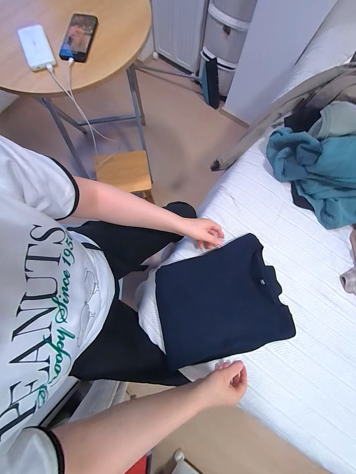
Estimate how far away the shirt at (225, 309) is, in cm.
49.1
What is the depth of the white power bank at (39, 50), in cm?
49.1
